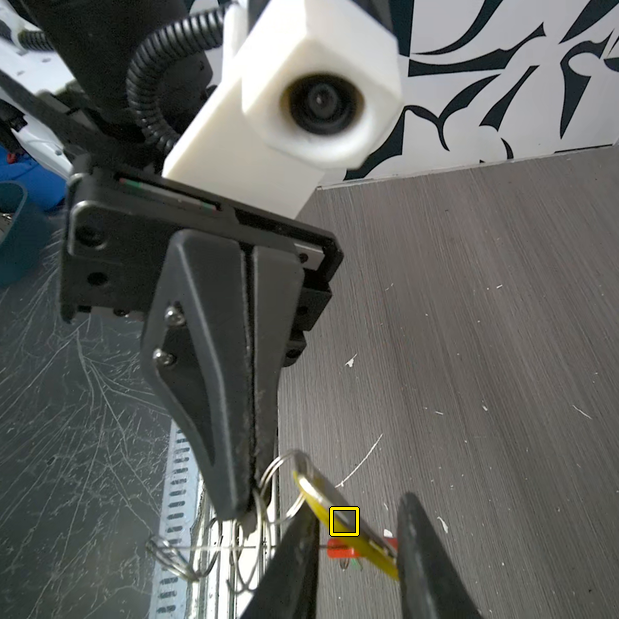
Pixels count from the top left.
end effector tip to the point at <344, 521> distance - 0.6 cm.
